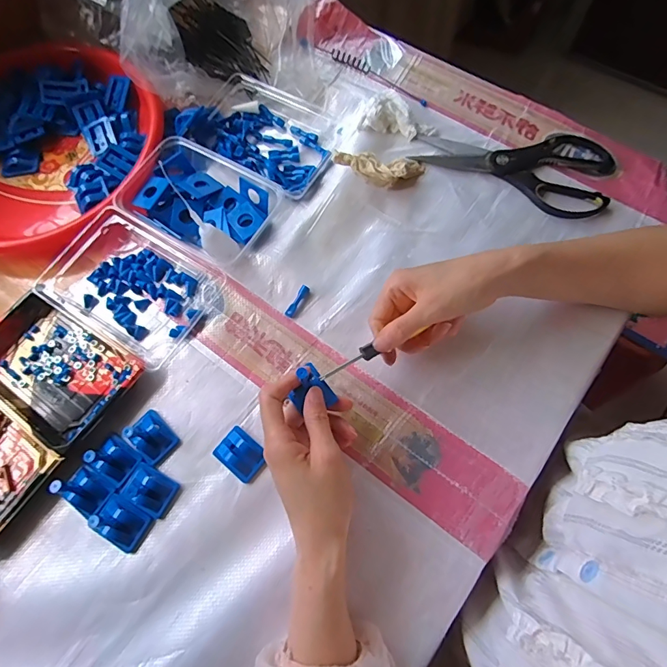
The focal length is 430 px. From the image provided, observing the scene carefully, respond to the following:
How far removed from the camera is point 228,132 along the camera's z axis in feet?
1.71

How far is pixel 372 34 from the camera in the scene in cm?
58.3

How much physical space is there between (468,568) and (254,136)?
0.52 metres

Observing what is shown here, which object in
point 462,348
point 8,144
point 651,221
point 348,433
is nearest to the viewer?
point 348,433

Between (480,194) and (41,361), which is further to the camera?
(480,194)

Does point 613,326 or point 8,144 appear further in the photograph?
point 8,144

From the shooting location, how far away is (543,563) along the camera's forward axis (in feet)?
1.21

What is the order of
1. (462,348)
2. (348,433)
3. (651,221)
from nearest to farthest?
(348,433) → (462,348) → (651,221)

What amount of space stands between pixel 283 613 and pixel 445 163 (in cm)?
49.0

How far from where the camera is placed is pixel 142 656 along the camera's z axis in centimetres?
34.6

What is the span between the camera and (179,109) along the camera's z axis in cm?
54.5

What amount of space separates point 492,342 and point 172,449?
32.5 cm

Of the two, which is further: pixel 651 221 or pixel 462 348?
pixel 651 221

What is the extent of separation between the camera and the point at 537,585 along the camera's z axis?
355 millimetres

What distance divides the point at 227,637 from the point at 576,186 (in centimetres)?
56.7

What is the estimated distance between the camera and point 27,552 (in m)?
0.39

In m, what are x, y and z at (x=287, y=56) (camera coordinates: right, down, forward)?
(-0.059, -0.355, 0.547)

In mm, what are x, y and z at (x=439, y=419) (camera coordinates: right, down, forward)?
(100, 81, 401)

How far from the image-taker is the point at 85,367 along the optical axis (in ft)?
1.43

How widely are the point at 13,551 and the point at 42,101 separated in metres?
0.51

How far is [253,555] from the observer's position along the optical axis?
370 millimetres

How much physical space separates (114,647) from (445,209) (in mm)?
519

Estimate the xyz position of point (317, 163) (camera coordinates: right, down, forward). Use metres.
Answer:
(-0.020, -0.209, 0.521)
